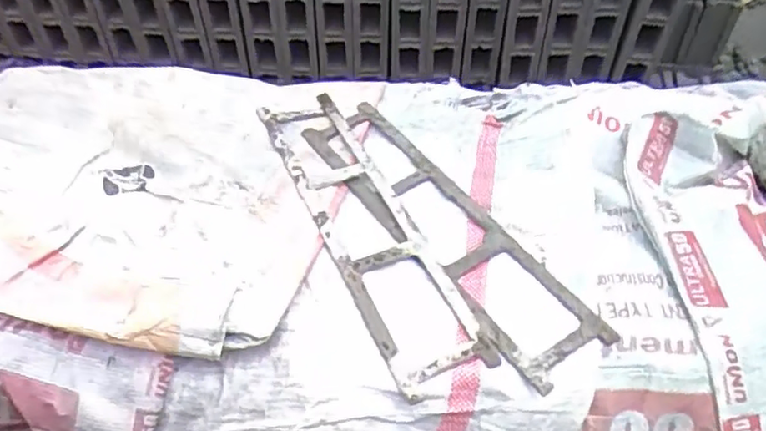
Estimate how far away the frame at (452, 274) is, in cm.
59.7
